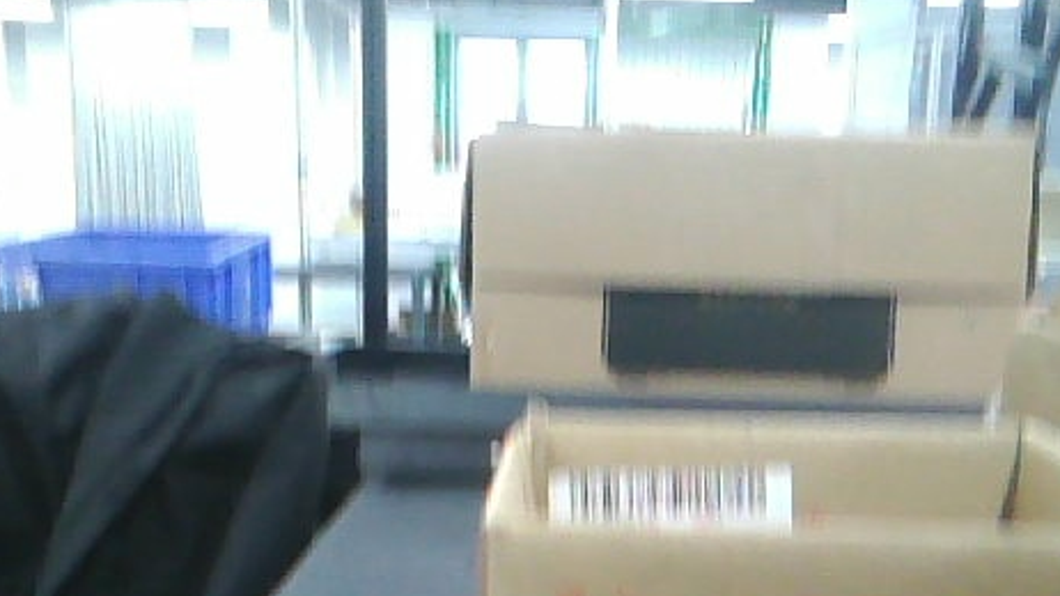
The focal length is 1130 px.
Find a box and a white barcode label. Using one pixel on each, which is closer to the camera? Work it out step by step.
Box: pixel (668, 264), depth ≈ 96.7 cm
White barcode label: pixel (739, 496), depth ≈ 35.1 cm
Comparison: 35.1 < 96.7
Closer to the camera: white barcode label
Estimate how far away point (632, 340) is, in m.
0.982
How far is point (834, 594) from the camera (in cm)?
26.4
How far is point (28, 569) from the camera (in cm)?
105.5
